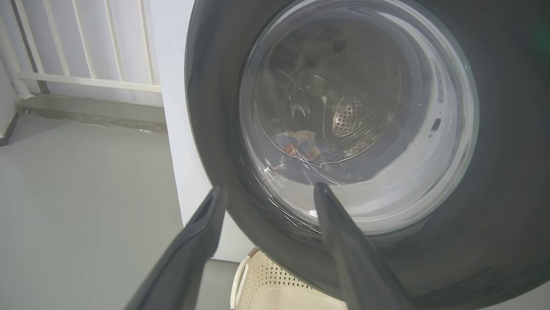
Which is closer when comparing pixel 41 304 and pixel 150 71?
pixel 41 304

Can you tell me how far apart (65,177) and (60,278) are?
486 millimetres

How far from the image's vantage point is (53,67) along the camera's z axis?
1.042m

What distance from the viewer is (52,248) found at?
58.4 centimetres

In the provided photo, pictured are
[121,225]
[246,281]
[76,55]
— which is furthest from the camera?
[76,55]

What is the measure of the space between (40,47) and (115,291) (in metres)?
1.227

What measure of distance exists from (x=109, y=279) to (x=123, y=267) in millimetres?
39

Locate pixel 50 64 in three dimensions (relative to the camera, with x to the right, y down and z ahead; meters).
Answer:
(-1.124, -0.452, 1.033)

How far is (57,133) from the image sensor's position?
113.8 centimetres

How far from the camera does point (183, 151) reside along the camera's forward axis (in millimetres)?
423

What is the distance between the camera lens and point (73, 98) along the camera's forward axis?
120.0 cm

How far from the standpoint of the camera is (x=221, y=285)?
21.45 inches

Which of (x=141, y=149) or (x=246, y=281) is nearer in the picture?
(x=246, y=281)

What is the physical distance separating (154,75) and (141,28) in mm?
205

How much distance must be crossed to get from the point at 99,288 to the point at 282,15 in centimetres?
70.3

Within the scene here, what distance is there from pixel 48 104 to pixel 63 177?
62.0cm

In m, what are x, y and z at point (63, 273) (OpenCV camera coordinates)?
(-0.531, 0.300, 0.527)

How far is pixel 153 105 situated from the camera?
47.68 inches

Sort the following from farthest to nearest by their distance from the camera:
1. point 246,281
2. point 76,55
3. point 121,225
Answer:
point 76,55, point 121,225, point 246,281

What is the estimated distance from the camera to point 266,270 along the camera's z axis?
52.0 centimetres

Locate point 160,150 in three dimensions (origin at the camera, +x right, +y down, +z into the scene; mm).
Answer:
(-561, -19, 1076)

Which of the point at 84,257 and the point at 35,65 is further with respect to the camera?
the point at 35,65

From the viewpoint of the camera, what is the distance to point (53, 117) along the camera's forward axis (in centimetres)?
121.3
